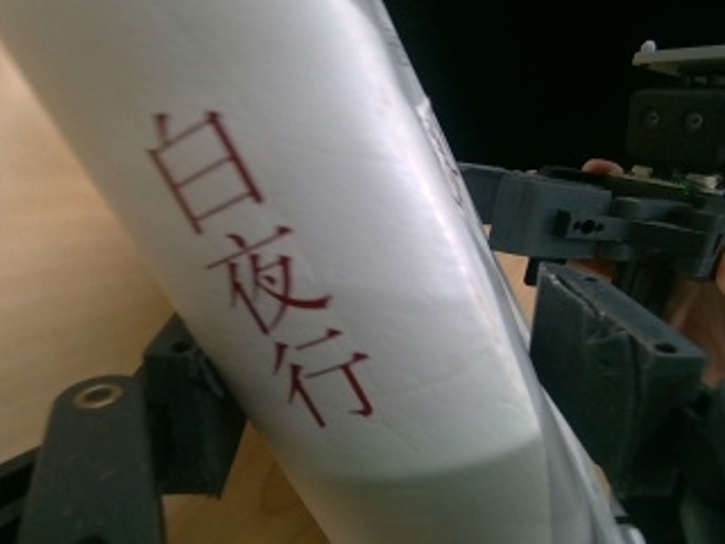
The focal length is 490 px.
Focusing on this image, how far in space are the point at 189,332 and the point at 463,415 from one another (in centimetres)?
4.5

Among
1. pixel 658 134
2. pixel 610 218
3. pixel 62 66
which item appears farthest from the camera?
pixel 658 134

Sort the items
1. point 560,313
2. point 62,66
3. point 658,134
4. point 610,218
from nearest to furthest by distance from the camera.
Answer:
point 62,66
point 560,313
point 610,218
point 658,134

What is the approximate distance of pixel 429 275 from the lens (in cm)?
6.9

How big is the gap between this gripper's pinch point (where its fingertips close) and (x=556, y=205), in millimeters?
81

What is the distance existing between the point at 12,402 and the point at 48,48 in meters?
0.094

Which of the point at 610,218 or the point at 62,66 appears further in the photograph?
the point at 610,218

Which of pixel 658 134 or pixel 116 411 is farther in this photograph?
pixel 658 134

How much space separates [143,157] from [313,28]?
0.089 feet

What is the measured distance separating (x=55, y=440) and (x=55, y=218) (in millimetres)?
123

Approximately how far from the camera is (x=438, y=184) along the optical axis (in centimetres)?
7.0

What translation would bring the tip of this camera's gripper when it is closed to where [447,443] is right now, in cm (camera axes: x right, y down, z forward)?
(0.7, 1.8, -3.9)

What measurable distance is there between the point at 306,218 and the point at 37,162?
14.8cm

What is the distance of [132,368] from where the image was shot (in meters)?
0.141

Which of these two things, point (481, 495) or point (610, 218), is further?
point (610, 218)

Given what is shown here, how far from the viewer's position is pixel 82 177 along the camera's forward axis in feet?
0.571

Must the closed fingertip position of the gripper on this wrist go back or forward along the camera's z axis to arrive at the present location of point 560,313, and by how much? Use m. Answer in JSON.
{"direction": "back", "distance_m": 0.026}

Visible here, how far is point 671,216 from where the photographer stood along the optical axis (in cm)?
17.7

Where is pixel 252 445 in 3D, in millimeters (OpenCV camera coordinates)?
(-34, 54, 151)

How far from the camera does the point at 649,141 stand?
0.231 meters

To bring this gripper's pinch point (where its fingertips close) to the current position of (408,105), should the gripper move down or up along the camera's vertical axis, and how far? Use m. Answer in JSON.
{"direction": "up", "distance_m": 0.031}

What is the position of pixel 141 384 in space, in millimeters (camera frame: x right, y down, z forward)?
(-32, 16, 70)

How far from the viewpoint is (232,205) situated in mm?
64

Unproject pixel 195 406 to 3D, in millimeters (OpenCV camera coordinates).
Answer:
(-25, 20, 72)

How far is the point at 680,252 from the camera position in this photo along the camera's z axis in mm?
169

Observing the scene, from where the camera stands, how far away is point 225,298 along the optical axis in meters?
0.069
